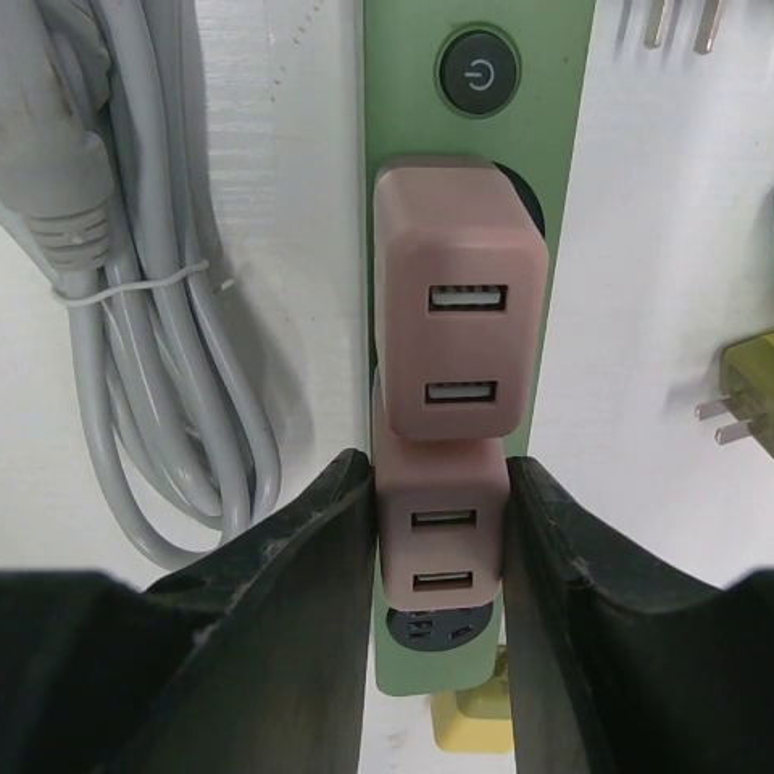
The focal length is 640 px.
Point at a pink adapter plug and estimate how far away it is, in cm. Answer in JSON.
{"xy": [461, 258], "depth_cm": 9.4}
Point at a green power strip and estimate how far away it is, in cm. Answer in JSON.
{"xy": [468, 76], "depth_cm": 12.4}
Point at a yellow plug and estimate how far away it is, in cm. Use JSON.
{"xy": [473, 721], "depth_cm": 26.1}
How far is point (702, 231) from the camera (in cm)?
18.5
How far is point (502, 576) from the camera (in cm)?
13.8
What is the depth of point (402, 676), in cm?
23.2
